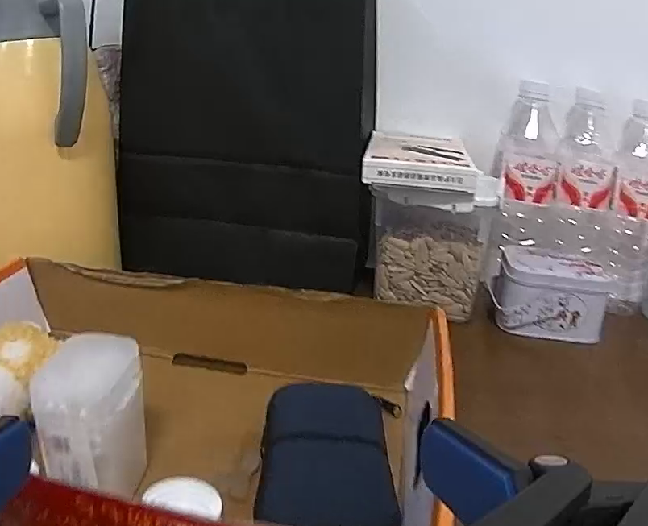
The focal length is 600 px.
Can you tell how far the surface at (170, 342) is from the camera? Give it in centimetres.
Looks like 45.2 centimetres.

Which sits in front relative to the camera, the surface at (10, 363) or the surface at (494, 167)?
The nearer one is the surface at (10, 363).

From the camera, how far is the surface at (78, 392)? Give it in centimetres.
Approximately 26.0 centimetres.

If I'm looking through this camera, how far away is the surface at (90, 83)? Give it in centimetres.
About 47.5 centimetres.

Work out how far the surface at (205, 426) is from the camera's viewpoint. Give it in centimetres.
Estimated at 37.9 centimetres.

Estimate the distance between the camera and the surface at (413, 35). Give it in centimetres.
It's 61.1 centimetres away.

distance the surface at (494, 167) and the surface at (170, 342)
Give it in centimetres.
Close to 38.5 centimetres.

